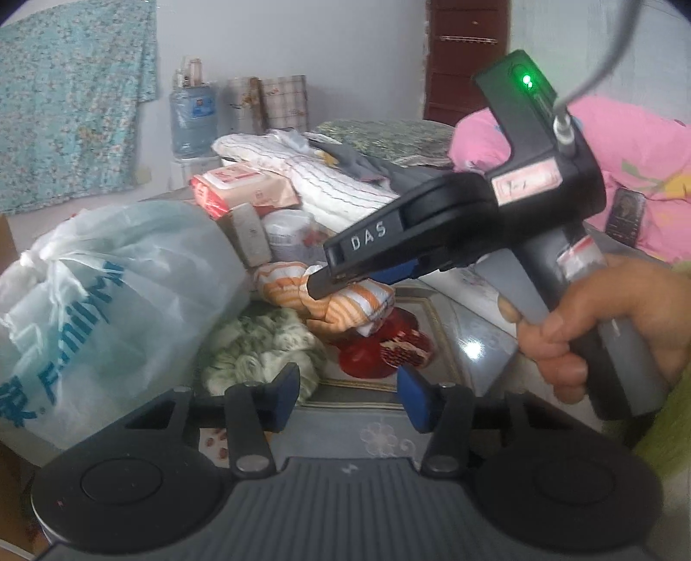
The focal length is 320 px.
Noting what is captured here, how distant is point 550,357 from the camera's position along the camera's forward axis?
0.466 feet

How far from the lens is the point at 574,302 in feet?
0.41

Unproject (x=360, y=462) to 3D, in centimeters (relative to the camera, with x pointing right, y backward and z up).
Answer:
(0.3, -6.2, -3.5)

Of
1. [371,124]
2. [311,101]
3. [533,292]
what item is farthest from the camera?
[311,101]

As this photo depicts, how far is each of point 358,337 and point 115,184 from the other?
1.84 metres

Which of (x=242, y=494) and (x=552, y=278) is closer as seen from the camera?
(x=242, y=494)

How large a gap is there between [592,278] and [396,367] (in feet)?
0.49

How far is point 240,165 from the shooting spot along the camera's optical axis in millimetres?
512

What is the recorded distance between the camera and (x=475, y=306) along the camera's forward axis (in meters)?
0.28

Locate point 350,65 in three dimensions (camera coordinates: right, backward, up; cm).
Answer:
(1.8, -190.5, 166.5)

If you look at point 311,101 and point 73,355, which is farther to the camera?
point 311,101

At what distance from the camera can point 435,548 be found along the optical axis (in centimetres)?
3.9

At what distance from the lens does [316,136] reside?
71.4cm

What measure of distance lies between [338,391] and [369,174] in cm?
35.8

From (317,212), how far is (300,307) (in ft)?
0.76

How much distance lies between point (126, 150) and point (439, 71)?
2494mm

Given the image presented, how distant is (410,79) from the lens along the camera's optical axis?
2.31 m

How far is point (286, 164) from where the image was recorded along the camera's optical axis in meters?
0.47

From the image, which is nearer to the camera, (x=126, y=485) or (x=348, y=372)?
(x=126, y=485)

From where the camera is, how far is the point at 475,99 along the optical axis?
7.143 feet

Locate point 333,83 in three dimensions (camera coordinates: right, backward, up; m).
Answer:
(-0.100, -1.907, 1.488)

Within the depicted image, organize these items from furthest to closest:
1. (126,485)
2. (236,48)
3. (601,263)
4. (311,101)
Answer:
(311,101)
(236,48)
(601,263)
(126,485)

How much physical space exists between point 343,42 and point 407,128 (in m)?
1.66
